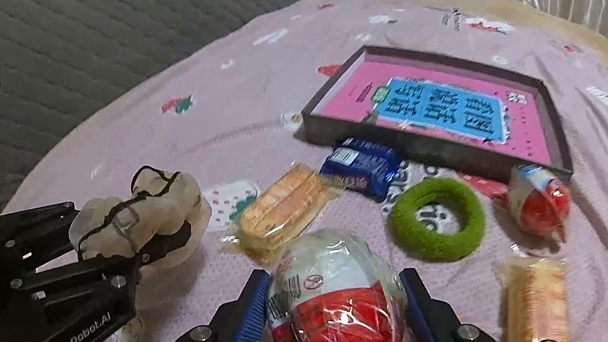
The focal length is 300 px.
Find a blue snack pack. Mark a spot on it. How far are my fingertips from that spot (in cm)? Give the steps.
Where the fingertips would meet: at (338, 281), depth ≈ 12.9 cm
Blue snack pack: at (363, 166), depth ≈ 26.3 cm
Forward = object depth − fingertip depth = 26.3 − 12.9 = 13.4 cm
Right of the fingertips ≈ 2.4 cm
Down from the fingertips ≈ -6.7 cm
Straight-line distance = √(forward² + right² + down²) = √(13.4² + 2.4² + (-6.7)²) = 15.2 cm
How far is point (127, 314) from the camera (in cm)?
9.1
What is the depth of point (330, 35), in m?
0.548
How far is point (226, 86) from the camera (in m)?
0.424
